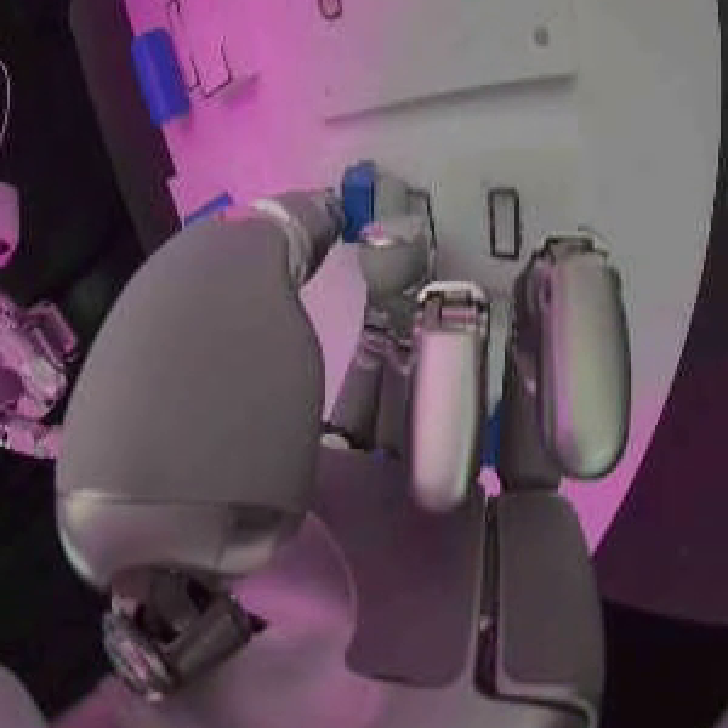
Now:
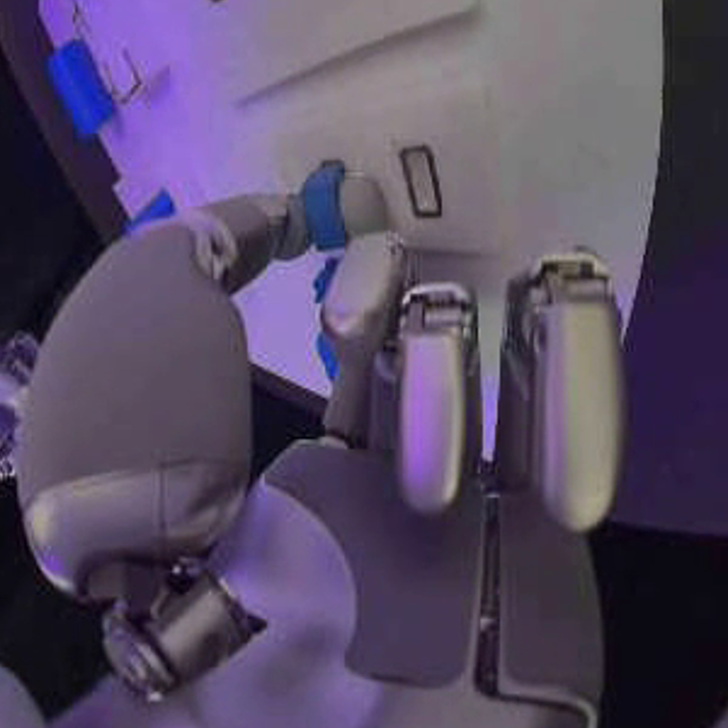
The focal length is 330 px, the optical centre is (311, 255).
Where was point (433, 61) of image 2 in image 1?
[527, 115]
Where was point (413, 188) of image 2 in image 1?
[494, 227]
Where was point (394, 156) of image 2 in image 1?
[482, 195]
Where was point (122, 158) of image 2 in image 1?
[184, 155]
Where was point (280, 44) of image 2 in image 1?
[389, 72]
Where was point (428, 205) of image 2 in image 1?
[506, 246]
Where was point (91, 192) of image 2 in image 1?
[136, 187]
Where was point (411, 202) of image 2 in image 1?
[489, 241]
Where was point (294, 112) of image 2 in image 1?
[388, 139]
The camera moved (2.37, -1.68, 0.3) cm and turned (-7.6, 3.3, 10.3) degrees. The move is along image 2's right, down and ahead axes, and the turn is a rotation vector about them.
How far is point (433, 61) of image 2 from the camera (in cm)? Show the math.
Match in image 1: (527, 115)
Lens distortion: too large to triangulate
Depth by eye ≈ 9.3 cm
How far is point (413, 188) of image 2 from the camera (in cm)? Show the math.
Match in image 1: (494, 227)
Lens distortion: too large to triangulate
Depth by eye ≈ 11.7 cm
